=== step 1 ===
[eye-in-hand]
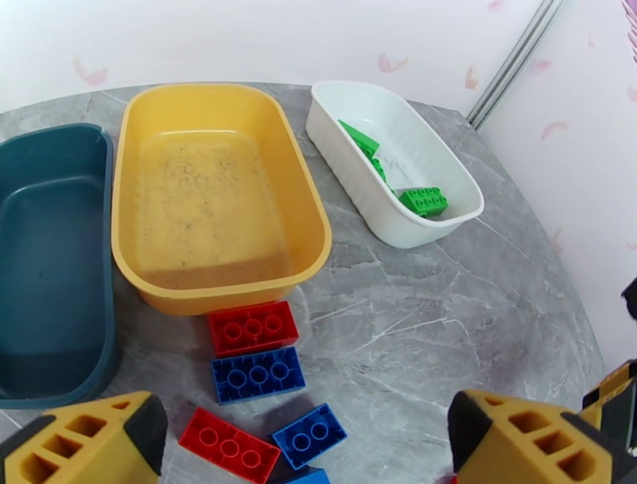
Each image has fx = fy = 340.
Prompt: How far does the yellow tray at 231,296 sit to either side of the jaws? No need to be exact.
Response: For the fingers to line up with the yellow tray at 231,296, the hand should shift 2 inches to the left.

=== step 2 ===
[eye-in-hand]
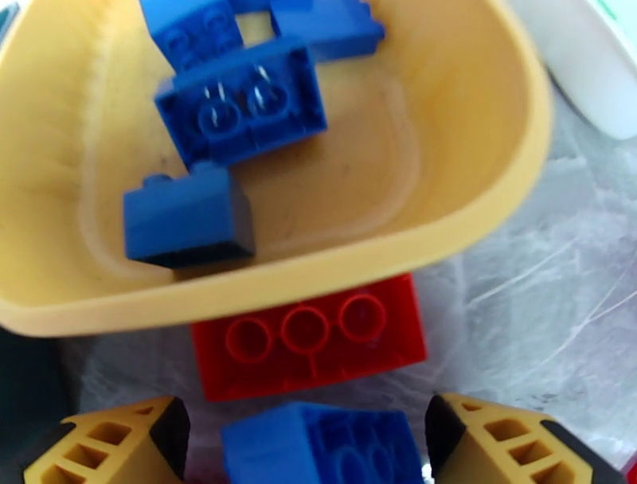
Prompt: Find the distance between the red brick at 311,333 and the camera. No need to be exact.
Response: As far as I can tell, the red brick at 311,333 is 4 inches from the camera.

